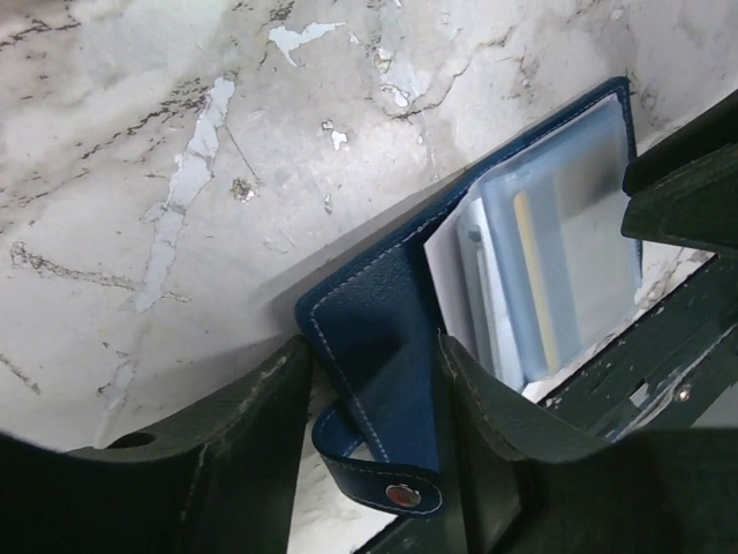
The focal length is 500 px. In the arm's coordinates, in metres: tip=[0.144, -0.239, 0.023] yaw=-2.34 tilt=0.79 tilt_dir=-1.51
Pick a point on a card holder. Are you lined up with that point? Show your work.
Card holder: at (369, 322)
Spot straight below the gripper: (356, 335)
Error right in the picture ≈ 0.005 m
Error up in the picture ≈ 0.003 m
Picture right, in the arm's axes = (cos(yaw), sin(yaw)) = (cos(-2.34), sin(-2.34)) = (-0.696, -0.718)
Picture up, in the arm's axes = (-sin(yaw), cos(yaw)) = (0.718, -0.696)
Move = error right × picture right + error up × picture up = 0.005 × (-0.696, -0.718) + 0.003 × (0.718, -0.696) = (-0.001, -0.006) m
Goal = tip + move = (0.144, -0.239) + (-0.001, -0.006) = (0.143, -0.245) m
Distance to move = √((-0.001)² + (-0.006)²) = 0.006 m
Lined up (within 0.02 m)? 0.006 < 0.02, so yes
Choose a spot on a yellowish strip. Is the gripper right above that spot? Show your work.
Yellowish strip: at (522, 214)
Spot straight below the gripper: (356, 335)
Error right in the picture ≈ 0.063 m
Error up in the picture ≈ 0.033 m
Picture right, in the arm's axes = (cos(yaw), sin(yaw)) = (cos(-2.34), sin(-2.34)) = (-0.696, -0.718)
Picture up, in the arm's axes = (-sin(yaw), cos(yaw)) = (0.718, -0.696)
Move = error right × picture right + error up × picture up = 0.063 × (-0.696, -0.718) + 0.033 × (0.718, -0.696) = (-0.020, -0.068) m
Goal = tip + move = (0.144, -0.239) + (-0.020, -0.068) = (0.124, -0.307) m
Distance to move = √((-0.020)² + (-0.068)²) = 0.071 m
Lined up (within 0.02 m)? 0.071 ≥ 0.02, so no
